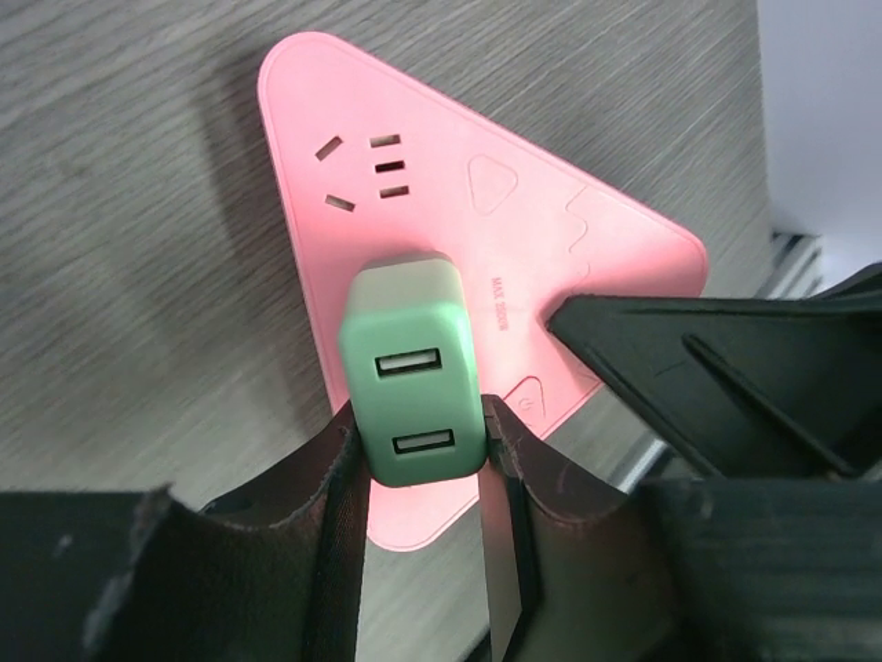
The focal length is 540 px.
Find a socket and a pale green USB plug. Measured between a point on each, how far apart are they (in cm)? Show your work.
Socket: at (390, 171), depth ≈ 13.7 cm
Pale green USB plug: at (405, 331), depth ≈ 10.5 cm
Difference in the image plane ≈ 4.1 cm
Depth difference = 13.7 − 10.5 = 3.2 cm
Straight-line distance = √(difference in the image plane² + depth difference²) = √(4.1² + 3.2²) = 5.2 cm
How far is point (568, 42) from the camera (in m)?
0.218
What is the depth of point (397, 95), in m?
0.131
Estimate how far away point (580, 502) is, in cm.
7.4
